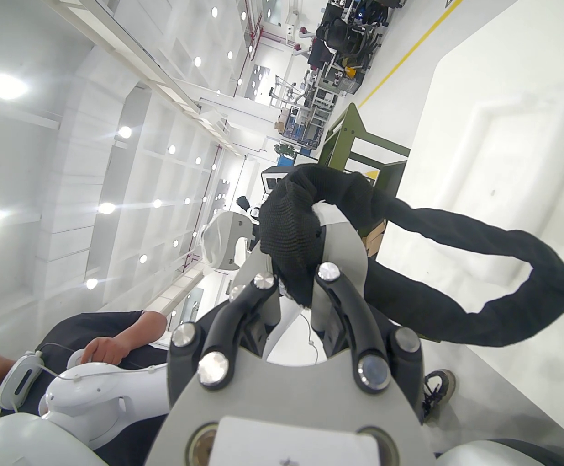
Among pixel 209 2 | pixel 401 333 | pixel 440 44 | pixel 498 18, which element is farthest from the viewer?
pixel 209 2

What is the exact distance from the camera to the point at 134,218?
4448 millimetres

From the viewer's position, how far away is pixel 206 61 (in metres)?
4.969

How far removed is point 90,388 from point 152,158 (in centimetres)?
503.7

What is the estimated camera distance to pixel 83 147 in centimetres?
286.6

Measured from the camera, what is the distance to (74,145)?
2.726 m

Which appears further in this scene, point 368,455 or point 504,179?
point 504,179

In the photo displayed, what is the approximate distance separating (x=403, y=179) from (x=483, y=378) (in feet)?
2.779

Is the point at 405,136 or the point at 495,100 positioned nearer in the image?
the point at 495,100

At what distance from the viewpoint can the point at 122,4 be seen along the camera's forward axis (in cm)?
246.1

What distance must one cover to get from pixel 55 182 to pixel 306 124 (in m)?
4.688

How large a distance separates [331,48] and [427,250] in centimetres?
428.4

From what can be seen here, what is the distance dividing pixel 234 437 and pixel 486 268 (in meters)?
0.353

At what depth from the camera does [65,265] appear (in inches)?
127.79

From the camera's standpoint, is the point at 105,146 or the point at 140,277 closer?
the point at 105,146

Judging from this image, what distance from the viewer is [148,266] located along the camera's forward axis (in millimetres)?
5427

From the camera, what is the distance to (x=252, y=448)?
4.5cm

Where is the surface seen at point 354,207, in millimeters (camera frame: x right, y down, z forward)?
(43, -14, 126)

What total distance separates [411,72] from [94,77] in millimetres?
3925

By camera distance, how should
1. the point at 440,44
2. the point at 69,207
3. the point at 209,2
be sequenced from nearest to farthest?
the point at 440,44
the point at 69,207
the point at 209,2

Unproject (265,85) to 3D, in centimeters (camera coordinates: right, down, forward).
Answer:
(-48.2, -441.1, 626.7)

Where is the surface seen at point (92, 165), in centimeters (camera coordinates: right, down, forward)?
(-284.5, -100.9, 311.2)

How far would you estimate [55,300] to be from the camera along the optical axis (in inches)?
126.85
